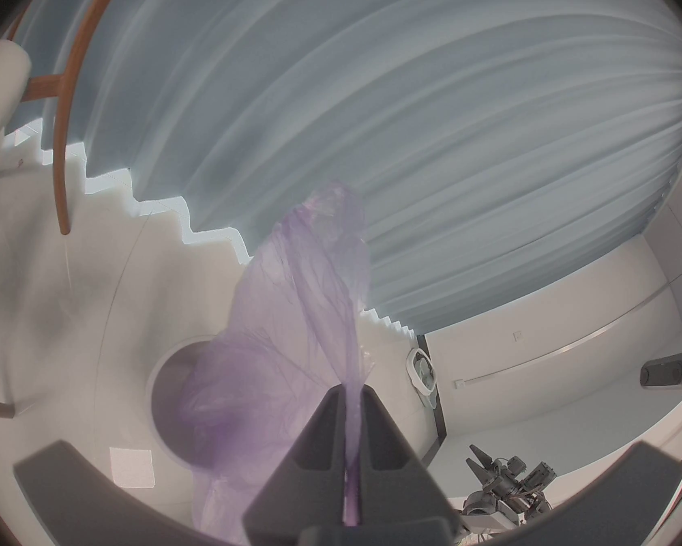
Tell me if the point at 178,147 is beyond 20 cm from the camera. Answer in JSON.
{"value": true}
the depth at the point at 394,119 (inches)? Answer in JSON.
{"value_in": 16.7}
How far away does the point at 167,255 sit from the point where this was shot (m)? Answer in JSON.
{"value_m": 0.514}
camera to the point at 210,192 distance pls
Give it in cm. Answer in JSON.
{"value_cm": 46.5}
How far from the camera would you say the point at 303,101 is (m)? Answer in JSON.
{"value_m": 0.329}
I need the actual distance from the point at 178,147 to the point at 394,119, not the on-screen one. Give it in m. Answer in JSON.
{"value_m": 0.513}
